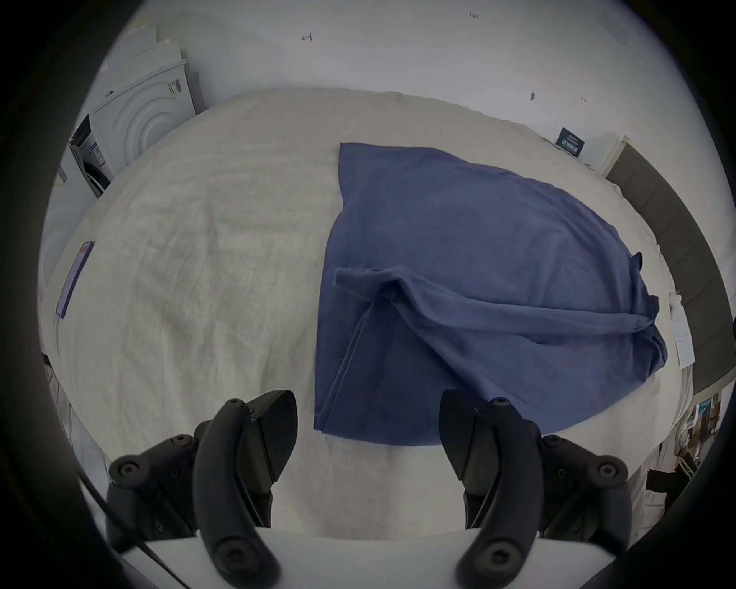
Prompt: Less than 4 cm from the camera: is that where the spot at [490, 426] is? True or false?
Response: False

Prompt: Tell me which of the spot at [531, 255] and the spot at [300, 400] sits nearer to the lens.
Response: The spot at [300, 400]

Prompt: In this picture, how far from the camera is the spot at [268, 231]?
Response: About 18.6 cm

